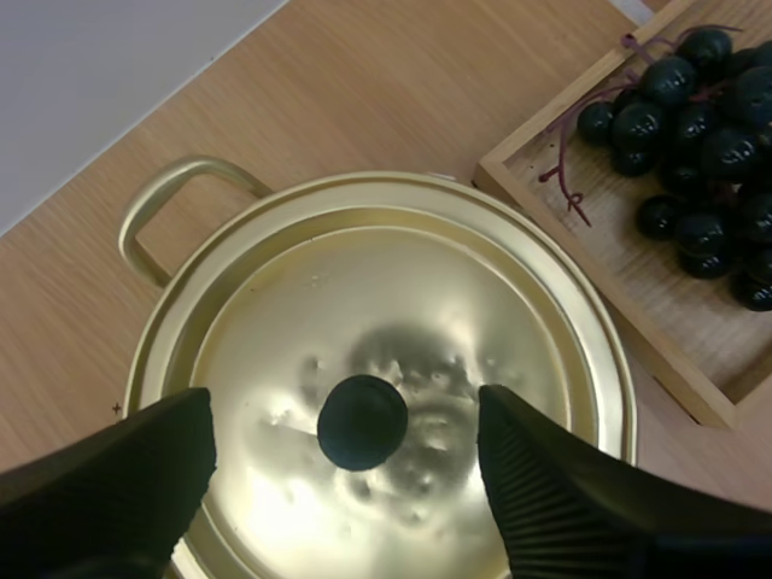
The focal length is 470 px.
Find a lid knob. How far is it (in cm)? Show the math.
Pixel: (362, 421)
Opposite edges: (323, 406), (400, 441)
Size in pixels = √((400 - 323)² + (441 - 406)²) = 85 px
Physical size ≈ 2.6 cm
Depth = focal length · physical size / size in pixels = 470 · 2.6 / 85 = 14.4 cm
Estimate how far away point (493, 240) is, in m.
0.16
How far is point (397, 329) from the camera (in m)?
0.16
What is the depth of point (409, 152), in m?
0.25
